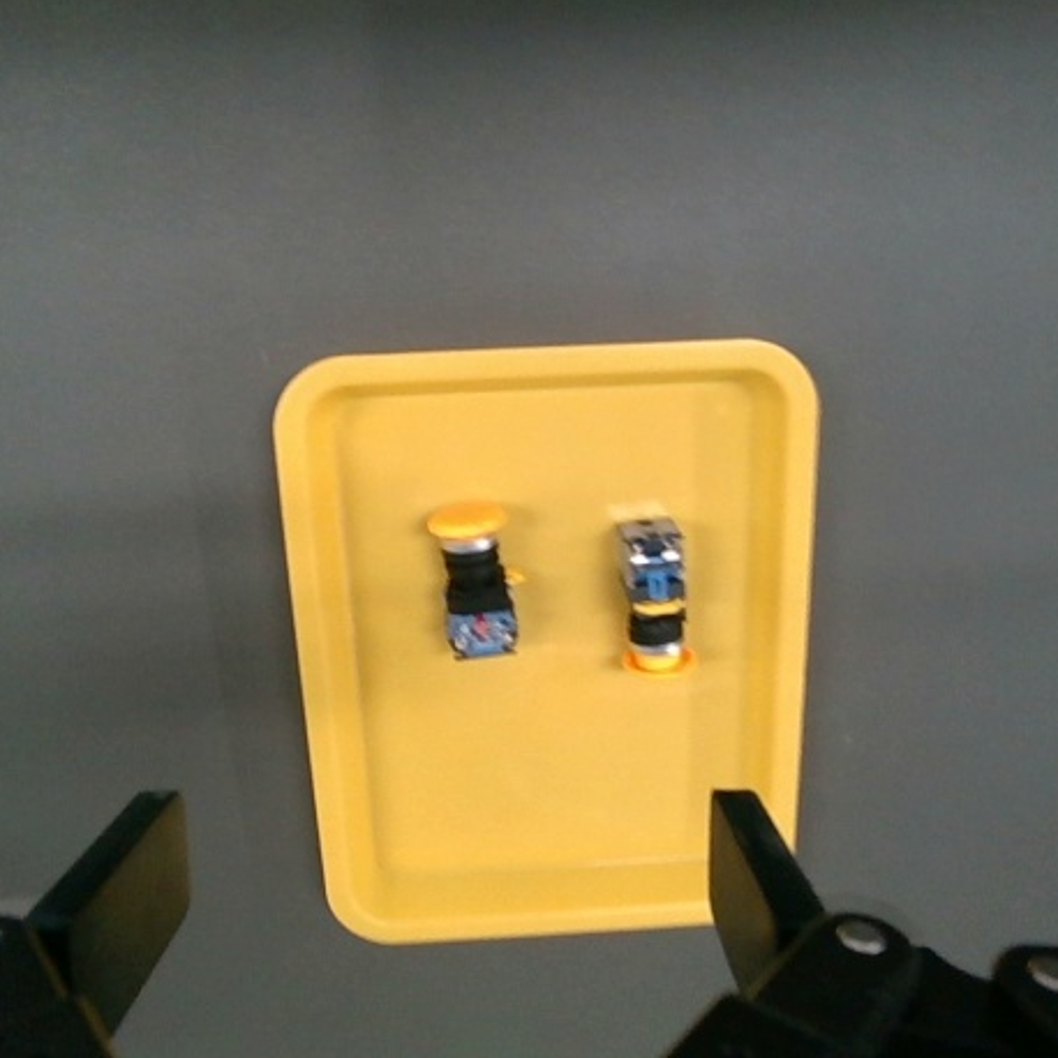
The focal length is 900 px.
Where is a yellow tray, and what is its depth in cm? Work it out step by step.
Position in the image: (520, 793)
Edge pixels: (299, 652), (804, 630)
Apparent span = √((804 − 299)² + (652 − 630)²) = 505 px
Physical span ≈ 26.5 cm
Depth = focal length × physical span / apparent span = 900 × 26.5 / 505 = 47.2 cm
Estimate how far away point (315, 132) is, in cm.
42.6
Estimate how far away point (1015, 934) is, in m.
0.556
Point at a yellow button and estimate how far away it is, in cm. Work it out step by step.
Position in the image: (460, 520)
Edge pixels: (428, 520), (504, 520)
Apparent span = 504 − 428 = 76 px
Physical span ≈ 3.9 cm
Depth = focal length × physical span / apparent span = 900 × 3.9 / 76 = 46.2 cm
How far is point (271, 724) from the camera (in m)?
0.505
